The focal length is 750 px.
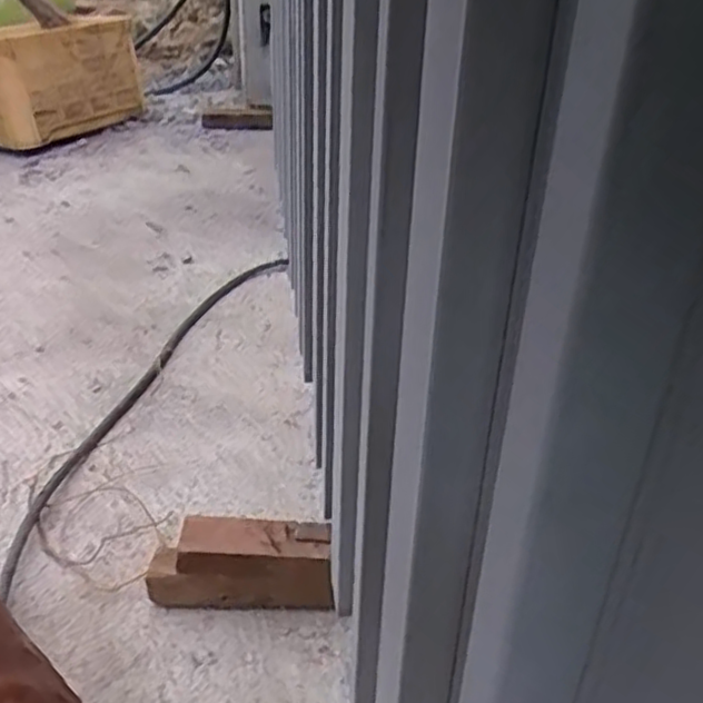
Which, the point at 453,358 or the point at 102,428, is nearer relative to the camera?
the point at 453,358

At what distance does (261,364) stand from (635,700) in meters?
1.017

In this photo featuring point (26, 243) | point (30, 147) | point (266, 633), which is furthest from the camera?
point (30, 147)

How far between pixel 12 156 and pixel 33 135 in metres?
0.093

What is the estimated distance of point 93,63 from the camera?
255.5 cm

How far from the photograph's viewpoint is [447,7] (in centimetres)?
22.9

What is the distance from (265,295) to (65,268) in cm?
46.6

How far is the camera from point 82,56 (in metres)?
2.538

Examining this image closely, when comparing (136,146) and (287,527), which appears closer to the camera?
(287,527)

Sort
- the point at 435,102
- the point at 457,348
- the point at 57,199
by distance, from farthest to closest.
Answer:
the point at 57,199 → the point at 457,348 → the point at 435,102

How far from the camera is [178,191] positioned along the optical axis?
6.439 ft

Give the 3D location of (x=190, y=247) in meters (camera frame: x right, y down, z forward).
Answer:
(-0.351, -0.227, 1.638)

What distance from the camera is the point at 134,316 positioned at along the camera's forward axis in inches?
53.53

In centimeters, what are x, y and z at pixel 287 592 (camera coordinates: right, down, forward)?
(-6.5, 24.4, 75.9)

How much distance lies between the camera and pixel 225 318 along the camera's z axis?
134.6 centimetres

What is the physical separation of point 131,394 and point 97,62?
1842 millimetres

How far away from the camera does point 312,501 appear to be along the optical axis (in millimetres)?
926

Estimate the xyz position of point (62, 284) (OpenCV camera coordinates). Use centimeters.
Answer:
(-57.5, -13.4, 149.5)

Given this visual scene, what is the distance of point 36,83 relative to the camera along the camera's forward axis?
240.4 cm

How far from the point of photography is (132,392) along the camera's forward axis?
44.77 inches

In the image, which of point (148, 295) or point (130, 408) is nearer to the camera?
point (130, 408)

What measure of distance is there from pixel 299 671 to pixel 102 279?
3.364 feet

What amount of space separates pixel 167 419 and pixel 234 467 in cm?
14.6
